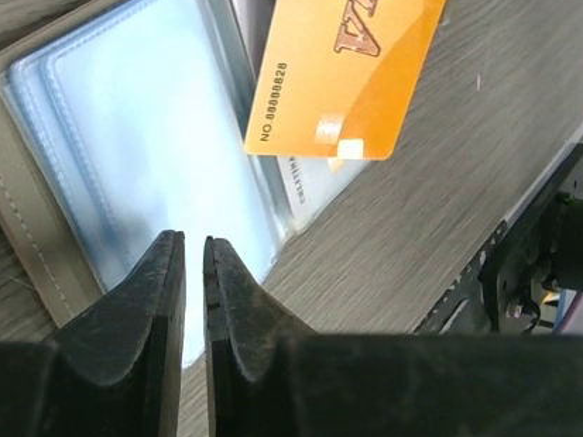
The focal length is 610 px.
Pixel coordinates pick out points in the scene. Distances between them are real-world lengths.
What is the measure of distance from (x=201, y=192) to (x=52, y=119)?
52 millimetres

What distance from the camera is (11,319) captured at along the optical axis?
139 millimetres

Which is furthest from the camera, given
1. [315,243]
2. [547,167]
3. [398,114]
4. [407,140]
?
[547,167]

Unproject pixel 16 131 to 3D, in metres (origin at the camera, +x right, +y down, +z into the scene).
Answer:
(-0.059, -0.018, 0.122)

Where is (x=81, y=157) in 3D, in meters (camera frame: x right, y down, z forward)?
(-0.048, -0.014, 0.134)

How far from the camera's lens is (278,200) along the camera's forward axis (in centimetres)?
19.8

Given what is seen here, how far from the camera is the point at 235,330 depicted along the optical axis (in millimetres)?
86

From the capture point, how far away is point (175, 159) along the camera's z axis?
6.25 inches

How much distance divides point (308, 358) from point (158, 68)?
0.127 meters

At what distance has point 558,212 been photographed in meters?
0.430

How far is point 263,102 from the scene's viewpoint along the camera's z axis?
17.7 cm

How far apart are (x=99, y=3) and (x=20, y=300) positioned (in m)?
0.075

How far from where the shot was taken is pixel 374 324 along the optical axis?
28.5 cm

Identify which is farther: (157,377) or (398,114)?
(398,114)

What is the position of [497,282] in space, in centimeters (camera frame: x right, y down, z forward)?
(11.7, 3.6, 37.7)

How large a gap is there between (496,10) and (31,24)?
11.16 inches

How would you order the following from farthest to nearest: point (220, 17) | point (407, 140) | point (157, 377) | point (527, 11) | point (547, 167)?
point (547, 167) → point (527, 11) → point (407, 140) → point (220, 17) → point (157, 377)

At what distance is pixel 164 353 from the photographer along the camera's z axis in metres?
0.087

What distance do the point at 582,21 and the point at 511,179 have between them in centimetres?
16.2

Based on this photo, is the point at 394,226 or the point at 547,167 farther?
the point at 547,167

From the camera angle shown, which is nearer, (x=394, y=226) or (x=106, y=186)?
(x=106, y=186)

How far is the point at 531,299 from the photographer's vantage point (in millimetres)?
421

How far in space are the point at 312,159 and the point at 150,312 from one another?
12.3cm
